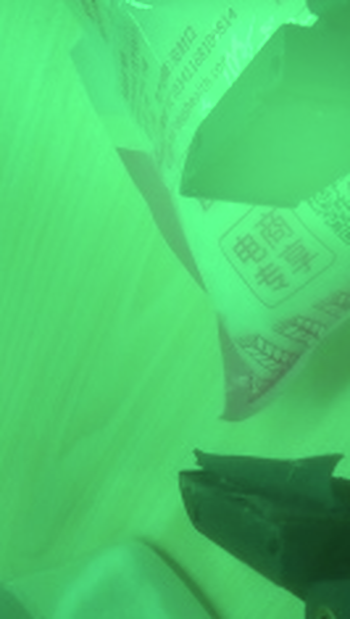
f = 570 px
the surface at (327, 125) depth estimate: 80 mm
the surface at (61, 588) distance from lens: 188 mm
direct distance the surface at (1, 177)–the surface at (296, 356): 215 mm
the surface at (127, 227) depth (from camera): 249 mm
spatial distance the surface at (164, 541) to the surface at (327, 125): 191 mm
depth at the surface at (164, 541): 226 mm
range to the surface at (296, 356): 165 mm
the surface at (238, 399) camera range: 175 mm
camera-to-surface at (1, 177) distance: 317 mm
